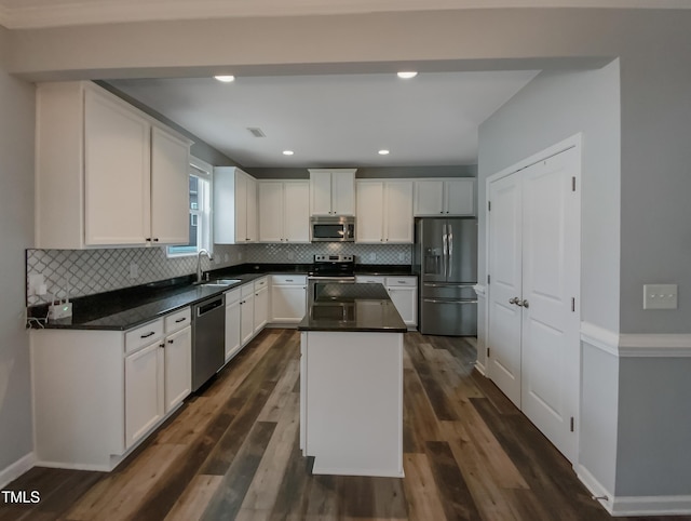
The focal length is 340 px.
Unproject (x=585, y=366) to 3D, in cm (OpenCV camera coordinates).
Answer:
(143, 63, 202)

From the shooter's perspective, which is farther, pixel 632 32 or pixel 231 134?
pixel 231 134

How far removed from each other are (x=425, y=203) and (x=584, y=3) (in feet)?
12.3

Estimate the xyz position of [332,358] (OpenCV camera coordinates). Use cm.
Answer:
(-8, 59, 205)

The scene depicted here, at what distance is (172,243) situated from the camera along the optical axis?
119 inches

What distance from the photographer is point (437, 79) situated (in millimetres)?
2605

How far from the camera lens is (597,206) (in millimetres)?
1918

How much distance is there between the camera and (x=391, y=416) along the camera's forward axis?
79.4 inches

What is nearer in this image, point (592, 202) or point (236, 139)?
point (592, 202)

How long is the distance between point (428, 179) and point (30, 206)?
4798 mm

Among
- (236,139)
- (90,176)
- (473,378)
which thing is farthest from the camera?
(236,139)

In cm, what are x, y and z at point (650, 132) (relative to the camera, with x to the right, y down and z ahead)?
(156, -65, 174)

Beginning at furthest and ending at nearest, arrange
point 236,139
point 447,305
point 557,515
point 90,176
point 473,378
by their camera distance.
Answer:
point 447,305
point 236,139
point 473,378
point 90,176
point 557,515

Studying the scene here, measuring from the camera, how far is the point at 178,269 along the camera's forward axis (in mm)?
3771

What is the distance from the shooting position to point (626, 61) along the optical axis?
1.75 meters

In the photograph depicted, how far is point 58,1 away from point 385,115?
2.48m

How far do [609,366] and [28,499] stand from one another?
10.6ft

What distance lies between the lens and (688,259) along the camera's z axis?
1.77m

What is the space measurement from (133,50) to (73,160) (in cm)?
77

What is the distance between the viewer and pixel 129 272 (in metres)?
2.97

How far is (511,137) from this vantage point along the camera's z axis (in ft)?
9.68

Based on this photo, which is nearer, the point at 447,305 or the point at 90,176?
the point at 90,176

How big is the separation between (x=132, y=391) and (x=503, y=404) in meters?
2.86
